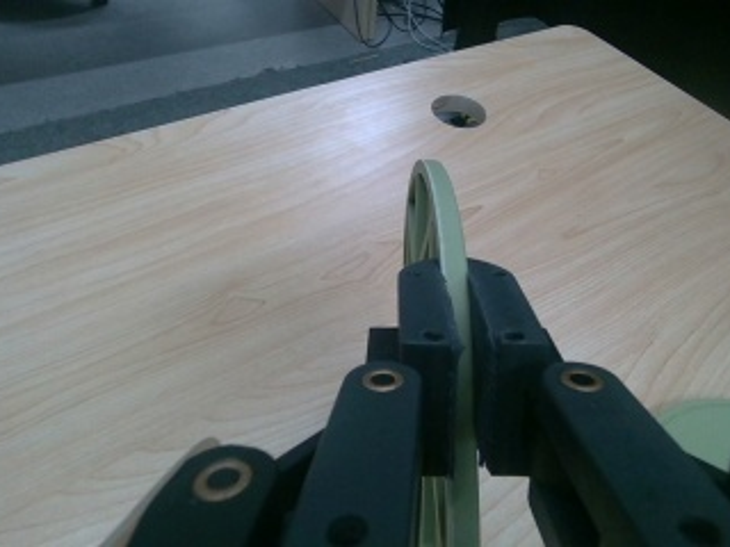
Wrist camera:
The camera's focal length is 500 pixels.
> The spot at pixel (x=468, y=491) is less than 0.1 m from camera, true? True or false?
True.
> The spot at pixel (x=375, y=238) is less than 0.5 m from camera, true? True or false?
True.
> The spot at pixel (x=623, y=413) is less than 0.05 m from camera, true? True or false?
False.
